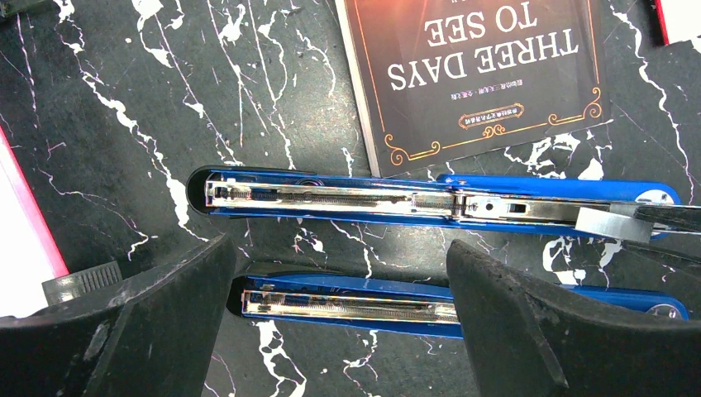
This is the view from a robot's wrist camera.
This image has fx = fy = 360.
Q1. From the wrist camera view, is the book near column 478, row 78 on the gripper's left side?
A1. no

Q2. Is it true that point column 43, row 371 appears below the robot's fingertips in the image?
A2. yes

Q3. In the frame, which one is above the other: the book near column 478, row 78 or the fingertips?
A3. the book near column 478, row 78

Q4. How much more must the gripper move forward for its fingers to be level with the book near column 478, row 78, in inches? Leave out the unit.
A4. 3.8

